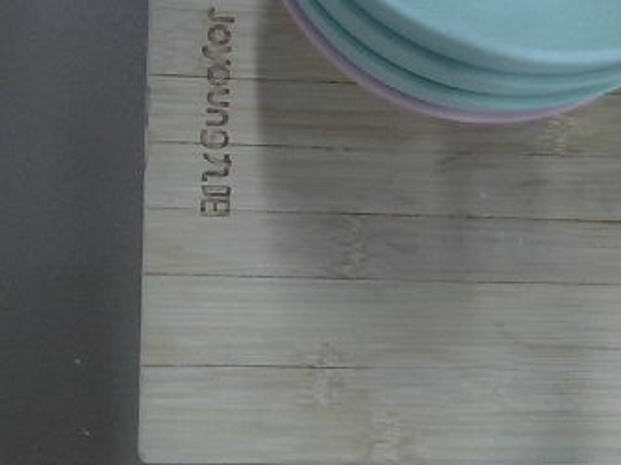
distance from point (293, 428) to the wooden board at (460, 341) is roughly 65 mm
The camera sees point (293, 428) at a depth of 290 mm.
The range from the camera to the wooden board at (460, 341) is 295 mm.
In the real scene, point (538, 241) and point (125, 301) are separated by 146 mm, point to point.
